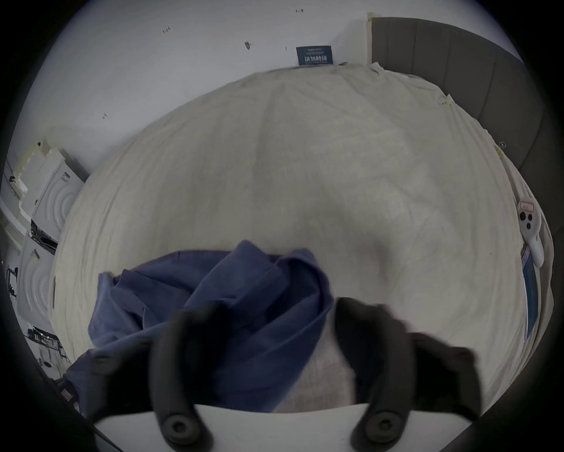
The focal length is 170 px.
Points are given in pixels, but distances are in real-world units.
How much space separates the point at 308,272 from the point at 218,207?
0.407 ft

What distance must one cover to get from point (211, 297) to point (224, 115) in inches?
14.27

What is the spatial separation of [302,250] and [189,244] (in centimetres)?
11.8

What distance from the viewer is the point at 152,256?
0.532 ft

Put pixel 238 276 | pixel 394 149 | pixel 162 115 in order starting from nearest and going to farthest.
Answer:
pixel 238 276, pixel 394 149, pixel 162 115

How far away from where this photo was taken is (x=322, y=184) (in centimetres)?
16.1

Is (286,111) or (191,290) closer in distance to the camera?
(191,290)

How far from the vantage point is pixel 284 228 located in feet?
0.485

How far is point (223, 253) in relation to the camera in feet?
0.433

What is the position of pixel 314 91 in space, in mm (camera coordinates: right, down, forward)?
(70, -294, 281)

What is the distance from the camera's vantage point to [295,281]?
97 mm

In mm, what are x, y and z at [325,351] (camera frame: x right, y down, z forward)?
(30, 87, 93)

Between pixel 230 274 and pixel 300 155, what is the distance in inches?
6.10

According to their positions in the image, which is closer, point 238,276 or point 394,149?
point 238,276

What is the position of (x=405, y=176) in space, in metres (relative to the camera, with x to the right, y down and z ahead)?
(0.135, -0.055, 0.145)

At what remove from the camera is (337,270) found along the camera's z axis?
124mm

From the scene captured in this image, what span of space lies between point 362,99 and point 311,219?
0.925ft

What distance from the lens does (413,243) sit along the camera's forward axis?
11.7 cm

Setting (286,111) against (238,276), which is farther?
(286,111)

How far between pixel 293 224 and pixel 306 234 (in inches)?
0.62

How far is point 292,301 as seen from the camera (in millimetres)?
94

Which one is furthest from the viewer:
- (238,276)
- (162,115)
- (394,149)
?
(162,115)

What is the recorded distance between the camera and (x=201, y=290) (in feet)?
0.294
